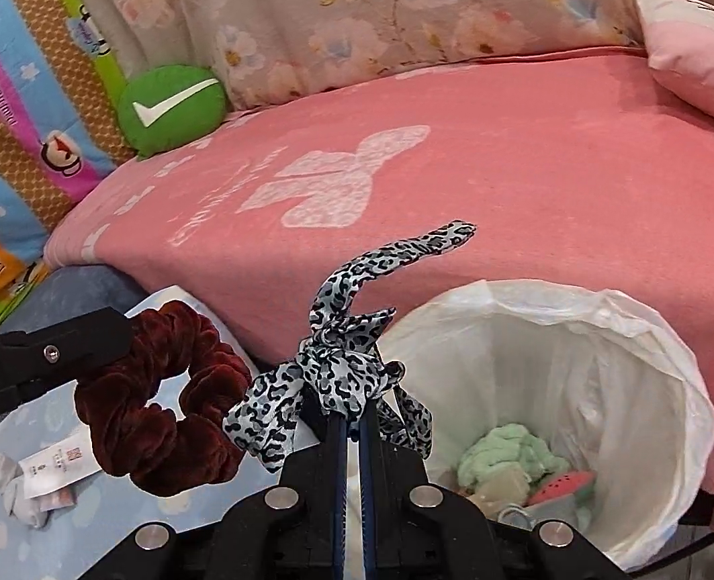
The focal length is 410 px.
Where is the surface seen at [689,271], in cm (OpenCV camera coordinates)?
(26.3, -1.9, 25.2)

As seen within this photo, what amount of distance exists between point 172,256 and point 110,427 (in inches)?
20.12

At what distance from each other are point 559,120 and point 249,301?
0.485 meters

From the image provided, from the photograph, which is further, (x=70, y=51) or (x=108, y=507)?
(x=70, y=51)

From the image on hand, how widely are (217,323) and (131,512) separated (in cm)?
28.9

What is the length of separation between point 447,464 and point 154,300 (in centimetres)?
46.0

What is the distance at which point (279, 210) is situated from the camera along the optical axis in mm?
513

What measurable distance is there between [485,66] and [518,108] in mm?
296

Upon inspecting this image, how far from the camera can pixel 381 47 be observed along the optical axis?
2.923 ft

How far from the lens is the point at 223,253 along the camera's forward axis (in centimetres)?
51.2

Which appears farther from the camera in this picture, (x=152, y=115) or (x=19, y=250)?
(x=152, y=115)

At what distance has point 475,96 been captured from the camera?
2.097 feet

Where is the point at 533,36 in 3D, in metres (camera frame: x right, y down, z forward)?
(0.373, -0.545, 0.710)

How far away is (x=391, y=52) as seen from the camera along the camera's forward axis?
2.921 feet

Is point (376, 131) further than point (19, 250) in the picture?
No

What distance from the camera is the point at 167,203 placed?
0.728 m

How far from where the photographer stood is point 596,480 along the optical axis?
0.334m

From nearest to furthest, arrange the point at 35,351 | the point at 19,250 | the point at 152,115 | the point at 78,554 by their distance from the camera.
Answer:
the point at 35,351 < the point at 78,554 < the point at 19,250 < the point at 152,115

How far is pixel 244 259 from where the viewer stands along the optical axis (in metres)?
0.491

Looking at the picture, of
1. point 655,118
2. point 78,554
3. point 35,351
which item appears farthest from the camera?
point 655,118

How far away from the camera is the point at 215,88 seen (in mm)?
1149

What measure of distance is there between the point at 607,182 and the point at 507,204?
0.369 feet

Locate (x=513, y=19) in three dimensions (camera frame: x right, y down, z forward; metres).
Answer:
(0.328, -0.575, 0.700)
